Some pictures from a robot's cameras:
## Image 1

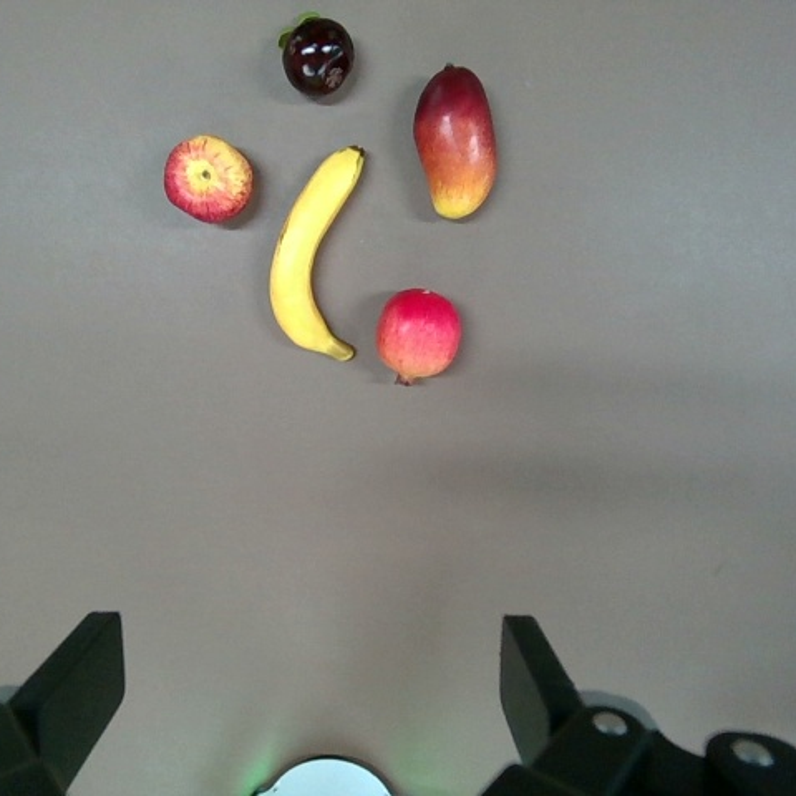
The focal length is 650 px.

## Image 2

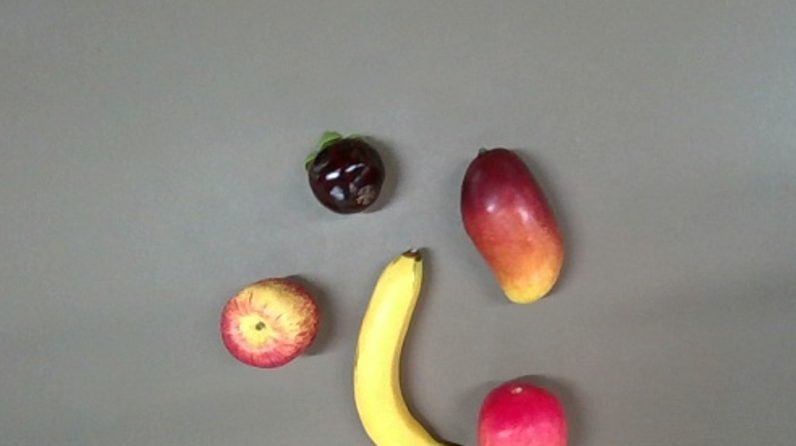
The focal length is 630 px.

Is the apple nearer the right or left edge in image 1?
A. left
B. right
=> A
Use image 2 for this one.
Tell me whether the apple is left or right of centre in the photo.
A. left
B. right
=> A
